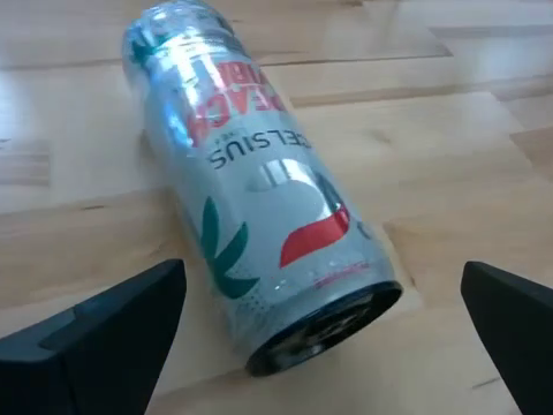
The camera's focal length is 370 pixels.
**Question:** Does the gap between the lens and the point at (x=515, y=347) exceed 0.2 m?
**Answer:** No

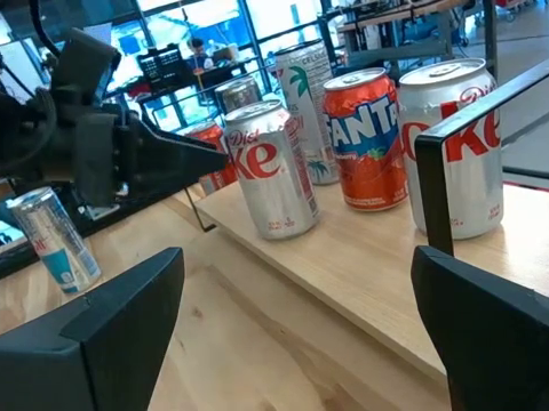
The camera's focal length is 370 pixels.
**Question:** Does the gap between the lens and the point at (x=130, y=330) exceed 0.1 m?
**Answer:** No

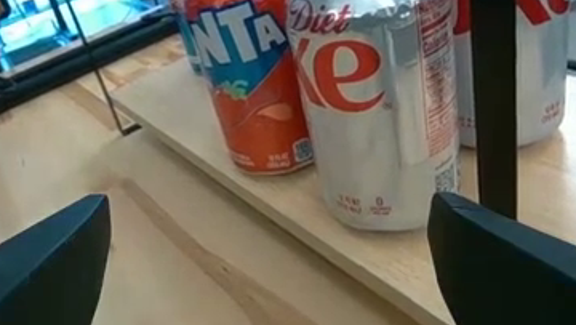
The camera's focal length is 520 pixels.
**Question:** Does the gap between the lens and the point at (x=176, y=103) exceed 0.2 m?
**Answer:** Yes

